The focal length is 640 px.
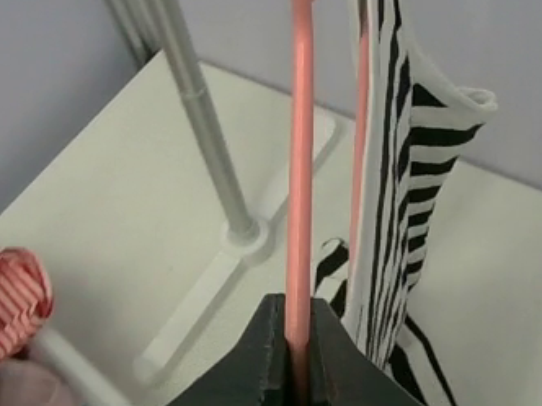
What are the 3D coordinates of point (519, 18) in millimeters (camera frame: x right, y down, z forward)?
(211, -156, 534)

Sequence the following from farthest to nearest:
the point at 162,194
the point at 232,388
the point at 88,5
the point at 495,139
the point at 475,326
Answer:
the point at 88,5, the point at 162,194, the point at 495,139, the point at 475,326, the point at 232,388

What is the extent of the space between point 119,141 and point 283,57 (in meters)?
0.242

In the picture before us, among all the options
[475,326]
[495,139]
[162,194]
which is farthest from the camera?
[162,194]

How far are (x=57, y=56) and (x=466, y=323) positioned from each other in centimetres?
61.0

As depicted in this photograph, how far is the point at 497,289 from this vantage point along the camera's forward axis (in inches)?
24.89

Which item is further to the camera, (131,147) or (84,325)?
(131,147)

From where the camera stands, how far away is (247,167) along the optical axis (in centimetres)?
78.6

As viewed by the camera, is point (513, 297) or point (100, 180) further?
point (100, 180)

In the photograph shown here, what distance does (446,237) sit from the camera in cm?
67.8

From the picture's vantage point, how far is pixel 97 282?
2.392ft

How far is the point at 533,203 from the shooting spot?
26.80 inches

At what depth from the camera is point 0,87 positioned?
803 millimetres

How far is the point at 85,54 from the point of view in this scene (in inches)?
35.10

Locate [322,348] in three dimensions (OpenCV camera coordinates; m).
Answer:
(0.009, 0.024, 0.104)

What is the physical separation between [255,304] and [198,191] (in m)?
0.173

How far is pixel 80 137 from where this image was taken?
867 mm

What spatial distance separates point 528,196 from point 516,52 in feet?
0.618

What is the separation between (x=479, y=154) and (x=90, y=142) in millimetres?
496

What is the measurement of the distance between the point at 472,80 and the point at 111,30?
1.719 feet

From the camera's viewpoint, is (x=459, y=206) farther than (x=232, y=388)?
Yes

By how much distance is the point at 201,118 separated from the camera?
20.59 inches

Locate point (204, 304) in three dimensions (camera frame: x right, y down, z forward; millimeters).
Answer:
(-68, 106, 667)
